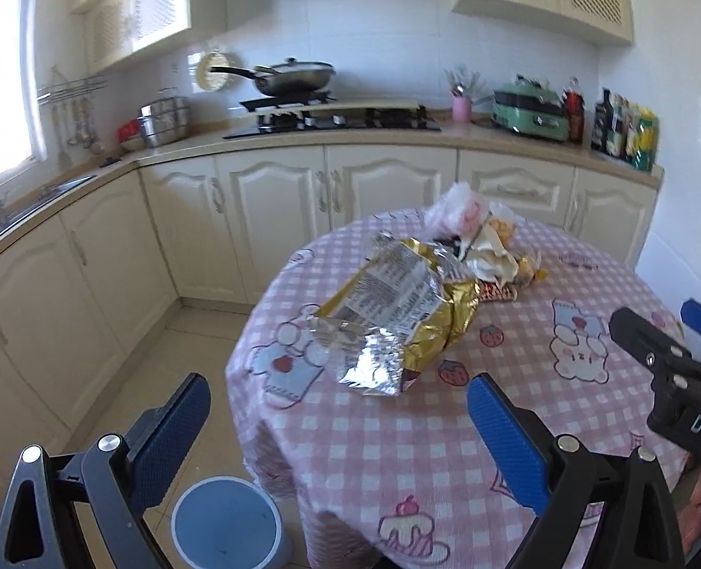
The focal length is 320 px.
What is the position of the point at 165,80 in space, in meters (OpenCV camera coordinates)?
(-1.040, -1.173, 1.346)

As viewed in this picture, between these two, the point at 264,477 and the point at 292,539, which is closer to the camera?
the point at 264,477

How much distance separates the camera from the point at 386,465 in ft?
0.669

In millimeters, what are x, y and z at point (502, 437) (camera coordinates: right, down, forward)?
(50, 50, 89)

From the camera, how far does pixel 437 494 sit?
0.182 m

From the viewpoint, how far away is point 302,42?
1.196m

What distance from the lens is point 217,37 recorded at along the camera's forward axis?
119.9 centimetres

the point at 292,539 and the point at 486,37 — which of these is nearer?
the point at 292,539

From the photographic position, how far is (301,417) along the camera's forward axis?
0.242 meters

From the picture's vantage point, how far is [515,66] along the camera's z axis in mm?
1081

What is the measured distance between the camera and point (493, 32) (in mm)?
1014

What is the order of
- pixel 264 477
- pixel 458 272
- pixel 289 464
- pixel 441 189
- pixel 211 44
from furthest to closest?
pixel 211 44 > pixel 441 189 > pixel 264 477 > pixel 458 272 > pixel 289 464

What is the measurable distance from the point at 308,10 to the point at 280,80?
0.537m

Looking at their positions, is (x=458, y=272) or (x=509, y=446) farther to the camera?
(x=458, y=272)

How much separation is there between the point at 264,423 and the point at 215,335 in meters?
1.210

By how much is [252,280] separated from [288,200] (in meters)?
0.416

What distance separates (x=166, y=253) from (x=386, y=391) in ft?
4.677

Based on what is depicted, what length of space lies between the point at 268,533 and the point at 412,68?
1772 millimetres

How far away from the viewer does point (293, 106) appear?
3.428 feet

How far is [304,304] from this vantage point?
36.3cm

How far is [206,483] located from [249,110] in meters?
1.203

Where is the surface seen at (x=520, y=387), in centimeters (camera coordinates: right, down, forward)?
(15.3, 9.1, 25.0)

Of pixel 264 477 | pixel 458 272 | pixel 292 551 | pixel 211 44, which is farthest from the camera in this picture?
pixel 211 44
